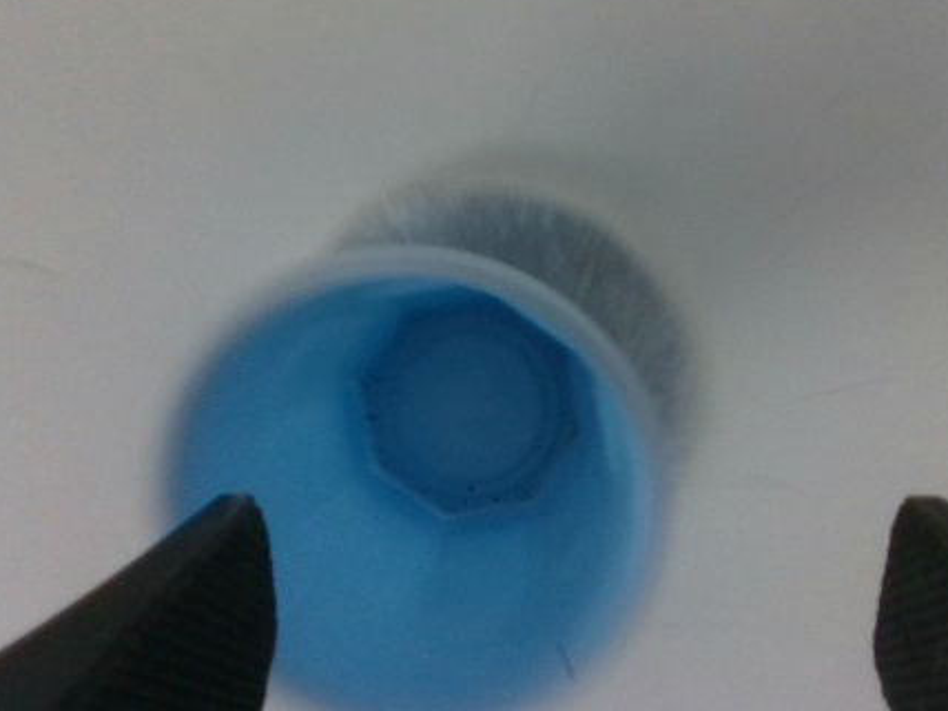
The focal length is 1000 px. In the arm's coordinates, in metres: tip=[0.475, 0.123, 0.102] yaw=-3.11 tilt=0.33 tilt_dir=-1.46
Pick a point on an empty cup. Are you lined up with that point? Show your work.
Empty cup: at (466, 446)
Where the gripper would land: (560, 459)
Error right in the image ≈ -0.020 m
Error up in the image ≈ 0.003 m
Image right, in the arm's axes = (cos(yaw), sin(yaw)) = (cos(-3.11), sin(-3.11)) = (-1.000, -0.032)
Image up, in the arm's axes = (-sin(yaw), cos(yaw)) = (0.032, -1.000)
Move = error right · image right + error up · image up = -0.020 · (-1.000, -0.032) + 0.003 · (0.032, -1.000) = (0.020, -0.002) m
Goal = tip + move = (0.475, 0.123) + (0.020, -0.002) = (0.495, 0.121) m
Length of the move = √(0.020² + (-0.002)²) = 0.02010 m
Lined up (within 0.02 m)? 0.02010 ≥ 0.02, so no
